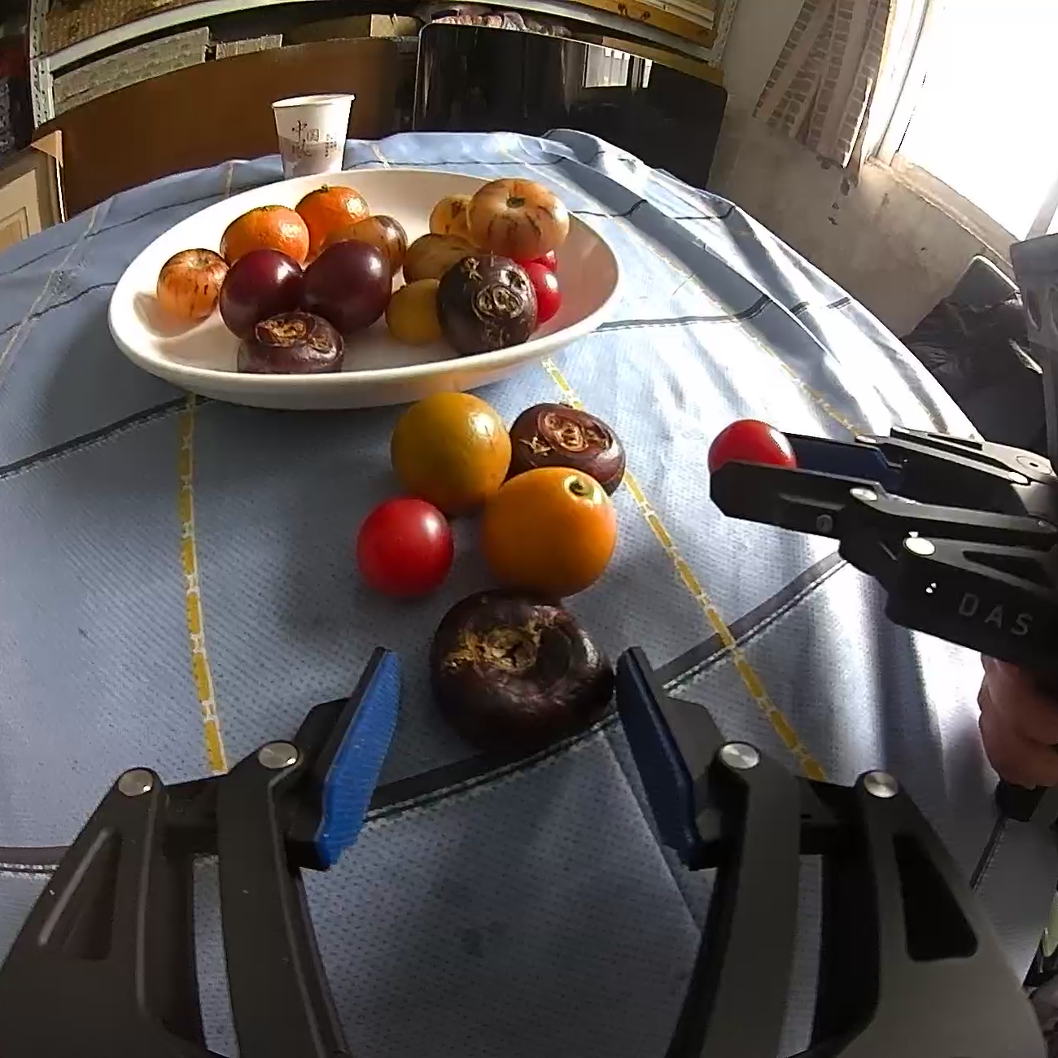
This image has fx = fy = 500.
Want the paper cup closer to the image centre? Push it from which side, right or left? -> left
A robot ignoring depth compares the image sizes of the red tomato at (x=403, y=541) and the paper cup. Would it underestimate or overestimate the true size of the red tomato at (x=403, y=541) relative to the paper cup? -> overestimate
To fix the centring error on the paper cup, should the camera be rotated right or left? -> left
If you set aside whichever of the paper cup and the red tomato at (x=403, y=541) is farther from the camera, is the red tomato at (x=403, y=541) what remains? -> yes
